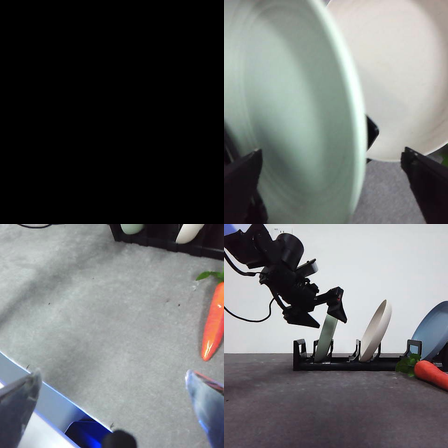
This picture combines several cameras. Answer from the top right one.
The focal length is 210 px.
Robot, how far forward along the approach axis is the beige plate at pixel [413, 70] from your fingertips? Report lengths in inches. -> 4
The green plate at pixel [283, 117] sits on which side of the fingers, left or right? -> left
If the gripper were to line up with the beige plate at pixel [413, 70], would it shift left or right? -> right
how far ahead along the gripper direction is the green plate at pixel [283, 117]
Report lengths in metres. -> 0.04
